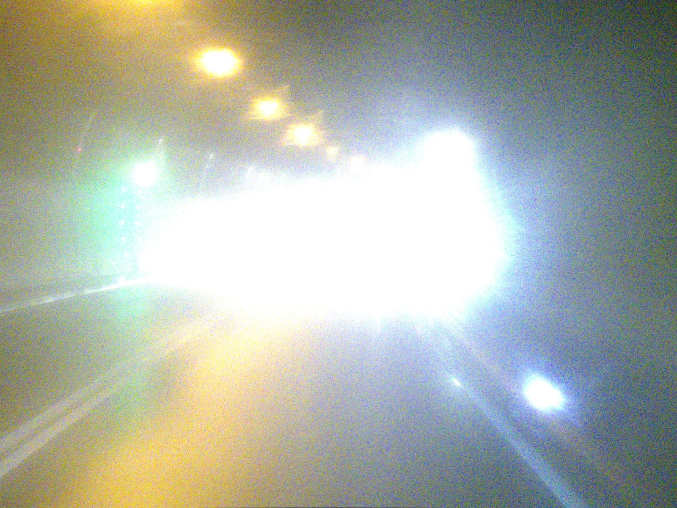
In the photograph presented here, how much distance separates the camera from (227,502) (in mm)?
8187

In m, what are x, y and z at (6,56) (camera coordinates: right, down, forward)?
(-6.23, -3.67, 27.05)

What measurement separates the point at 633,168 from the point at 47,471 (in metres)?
8.92

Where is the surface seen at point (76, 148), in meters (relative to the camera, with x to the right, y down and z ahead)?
(-6.47, -2.58, 35.71)

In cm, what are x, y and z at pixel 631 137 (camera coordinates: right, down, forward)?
(321, -127, 1594)

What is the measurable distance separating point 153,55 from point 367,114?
19609 mm

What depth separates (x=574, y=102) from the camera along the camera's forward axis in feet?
62.9

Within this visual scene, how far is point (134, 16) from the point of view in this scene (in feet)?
78.7

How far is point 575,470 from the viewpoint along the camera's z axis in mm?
9152

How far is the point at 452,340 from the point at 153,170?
2719cm

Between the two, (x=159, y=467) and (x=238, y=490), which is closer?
(x=238, y=490)

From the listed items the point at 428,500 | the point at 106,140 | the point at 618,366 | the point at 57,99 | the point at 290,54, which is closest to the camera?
the point at 428,500

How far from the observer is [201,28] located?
25.8 metres

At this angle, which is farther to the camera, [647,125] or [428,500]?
[647,125]

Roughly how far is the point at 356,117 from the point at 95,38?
22582 millimetres

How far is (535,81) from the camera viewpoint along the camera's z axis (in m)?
22.8

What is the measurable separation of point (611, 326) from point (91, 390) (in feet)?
19.7

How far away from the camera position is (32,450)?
1009cm

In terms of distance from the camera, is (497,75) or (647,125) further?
(497,75)

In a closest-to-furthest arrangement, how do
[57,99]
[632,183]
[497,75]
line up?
1. [632,183]
2. [497,75]
3. [57,99]

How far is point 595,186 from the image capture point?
1812 cm

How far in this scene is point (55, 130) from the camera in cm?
3342

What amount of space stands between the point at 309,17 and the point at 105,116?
13.9m
